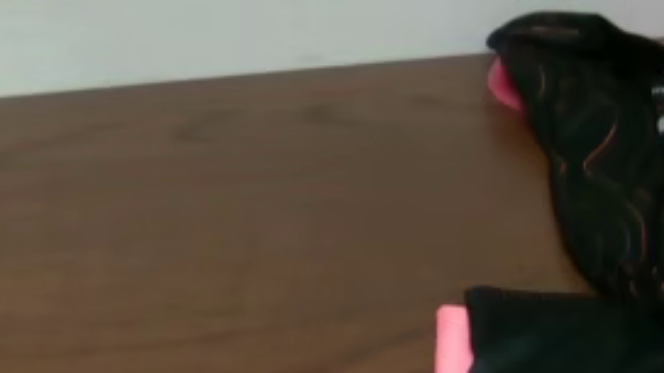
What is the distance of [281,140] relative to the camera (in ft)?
1.707

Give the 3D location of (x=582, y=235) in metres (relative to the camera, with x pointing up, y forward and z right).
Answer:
(-0.024, 0.414, 0.118)

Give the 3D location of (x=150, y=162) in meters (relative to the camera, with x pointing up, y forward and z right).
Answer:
(0.016, 0.494, -0.116)

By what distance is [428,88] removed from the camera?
586 millimetres

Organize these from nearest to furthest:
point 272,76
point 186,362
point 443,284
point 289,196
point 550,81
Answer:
point 186,362, point 443,284, point 289,196, point 550,81, point 272,76

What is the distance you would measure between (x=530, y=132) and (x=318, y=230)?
6.79 inches

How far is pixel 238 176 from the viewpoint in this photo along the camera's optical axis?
18.89 inches

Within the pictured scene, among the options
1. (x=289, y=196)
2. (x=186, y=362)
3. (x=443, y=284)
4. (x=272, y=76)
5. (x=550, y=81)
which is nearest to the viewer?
(x=186, y=362)

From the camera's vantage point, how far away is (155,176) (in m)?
0.479

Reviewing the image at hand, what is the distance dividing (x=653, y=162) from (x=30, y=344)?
12.75 inches

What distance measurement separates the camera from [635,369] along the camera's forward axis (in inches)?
12.80

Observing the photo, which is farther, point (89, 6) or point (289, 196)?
point (89, 6)

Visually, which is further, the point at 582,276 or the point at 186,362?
the point at 582,276

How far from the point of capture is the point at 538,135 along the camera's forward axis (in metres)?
0.511

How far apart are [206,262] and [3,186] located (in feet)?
0.510

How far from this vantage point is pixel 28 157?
500 millimetres

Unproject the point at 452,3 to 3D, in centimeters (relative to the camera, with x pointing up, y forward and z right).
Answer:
(13.7, 61.8, 8.6)

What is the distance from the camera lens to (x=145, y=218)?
43.9cm

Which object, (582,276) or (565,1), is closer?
(582,276)

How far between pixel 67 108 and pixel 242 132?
0.141m

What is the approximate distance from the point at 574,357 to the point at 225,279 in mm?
161

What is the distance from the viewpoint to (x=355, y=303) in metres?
0.381

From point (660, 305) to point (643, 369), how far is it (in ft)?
0.132
